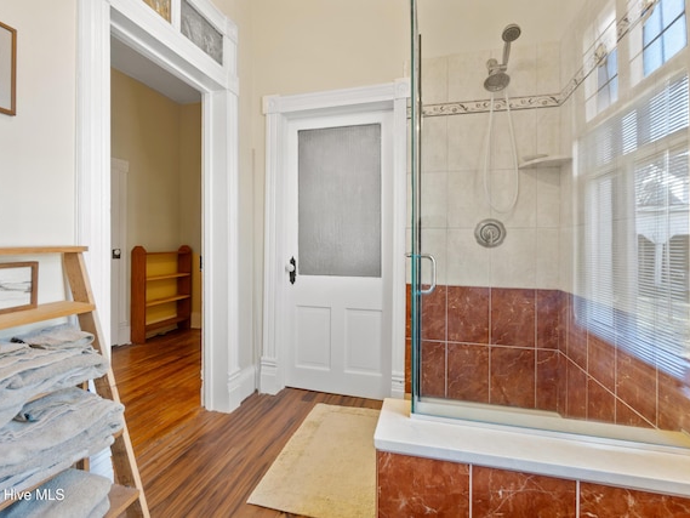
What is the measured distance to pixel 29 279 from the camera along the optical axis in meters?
1.09

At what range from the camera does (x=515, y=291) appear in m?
1.92

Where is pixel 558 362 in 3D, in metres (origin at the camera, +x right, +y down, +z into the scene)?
(1.18, 0.57, 1.83)

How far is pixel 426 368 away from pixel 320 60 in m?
2.13

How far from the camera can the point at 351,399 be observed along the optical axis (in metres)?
2.34

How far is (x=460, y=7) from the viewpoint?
6.46 ft

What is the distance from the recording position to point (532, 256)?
188 cm

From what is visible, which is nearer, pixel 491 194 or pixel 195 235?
pixel 491 194

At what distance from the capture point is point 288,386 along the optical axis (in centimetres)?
251

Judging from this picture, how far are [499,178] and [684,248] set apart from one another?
0.98 meters

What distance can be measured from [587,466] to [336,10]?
9.01ft

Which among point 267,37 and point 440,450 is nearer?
point 440,450

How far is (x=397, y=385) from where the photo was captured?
86.5 inches

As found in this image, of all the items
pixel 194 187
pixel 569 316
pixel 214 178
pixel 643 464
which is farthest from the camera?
pixel 194 187

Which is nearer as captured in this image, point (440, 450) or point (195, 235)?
point (440, 450)

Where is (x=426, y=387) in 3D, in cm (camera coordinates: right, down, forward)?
(32, 51, 131)

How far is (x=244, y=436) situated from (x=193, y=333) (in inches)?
98.8

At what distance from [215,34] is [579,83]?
2.13 metres

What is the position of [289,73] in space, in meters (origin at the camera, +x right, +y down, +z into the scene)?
(-0.40, -1.34, 2.37)

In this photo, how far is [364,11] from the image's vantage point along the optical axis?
2.21 metres

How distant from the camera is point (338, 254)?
7.87 ft

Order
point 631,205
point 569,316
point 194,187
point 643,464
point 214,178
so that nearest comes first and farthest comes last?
point 643,464 → point 631,205 → point 569,316 → point 214,178 → point 194,187

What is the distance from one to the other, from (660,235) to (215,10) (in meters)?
2.56
